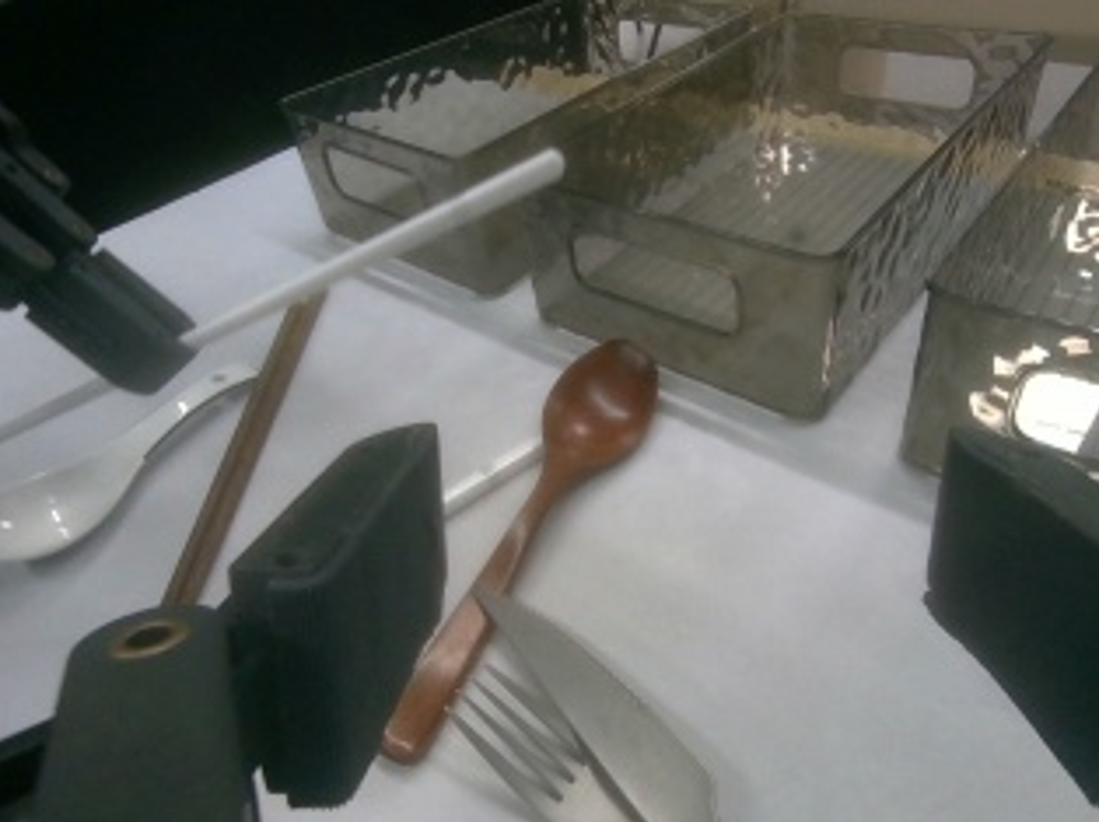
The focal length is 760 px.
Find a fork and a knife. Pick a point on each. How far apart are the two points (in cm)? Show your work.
Fork: at (533, 753), depth ≈ 21.5 cm
Knife: at (659, 778), depth ≈ 20.0 cm
Difference across the image ≈ 3.5 cm
Depth difference = 21.5 - 20.0 = 1.5 cm
Total distance = √(difference across the image² + depth difference²) = √(3.5² + 1.5²) = 3.8 cm
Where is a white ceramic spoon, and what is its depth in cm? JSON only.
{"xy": [40, 515], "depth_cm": 30.7}
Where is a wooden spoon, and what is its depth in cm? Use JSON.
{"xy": [600, 400], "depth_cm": 29.6}
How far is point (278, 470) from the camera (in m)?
0.315
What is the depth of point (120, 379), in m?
0.231
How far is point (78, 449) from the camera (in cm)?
33.7
